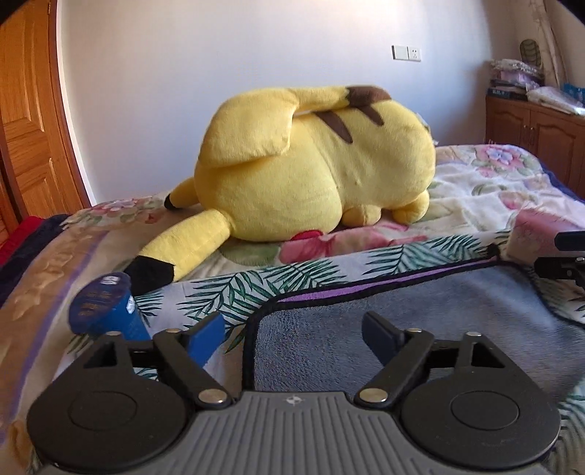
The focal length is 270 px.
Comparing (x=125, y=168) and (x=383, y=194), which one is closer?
(x=383, y=194)

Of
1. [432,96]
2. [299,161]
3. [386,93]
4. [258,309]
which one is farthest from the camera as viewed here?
[432,96]

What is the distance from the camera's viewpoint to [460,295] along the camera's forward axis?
0.220 metres

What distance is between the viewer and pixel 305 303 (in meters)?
0.242

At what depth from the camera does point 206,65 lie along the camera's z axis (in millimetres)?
1051

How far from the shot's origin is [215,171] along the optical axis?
333mm

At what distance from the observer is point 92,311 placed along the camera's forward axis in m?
0.172

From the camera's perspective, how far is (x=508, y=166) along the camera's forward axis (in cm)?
57.8

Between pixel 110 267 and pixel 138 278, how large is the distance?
14.3 centimetres

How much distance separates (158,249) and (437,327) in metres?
0.304

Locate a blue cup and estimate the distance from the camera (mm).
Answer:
[106,311], 173 mm

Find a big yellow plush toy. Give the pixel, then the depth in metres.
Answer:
(314, 161), 0.354 metres

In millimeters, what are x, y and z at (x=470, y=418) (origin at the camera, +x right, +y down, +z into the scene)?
(41, 38, 45)

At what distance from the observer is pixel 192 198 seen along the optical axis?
1.573 feet

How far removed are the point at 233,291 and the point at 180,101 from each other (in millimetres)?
1285

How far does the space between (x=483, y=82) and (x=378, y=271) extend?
1.731m

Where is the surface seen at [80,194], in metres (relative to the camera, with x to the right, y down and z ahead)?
(-1.243, -0.339, 1.181)

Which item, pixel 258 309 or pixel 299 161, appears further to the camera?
pixel 299 161

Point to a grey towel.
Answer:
(421, 322)

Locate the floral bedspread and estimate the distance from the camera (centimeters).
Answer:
(494,183), 50.6 centimeters

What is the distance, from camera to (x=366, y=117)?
1.174ft
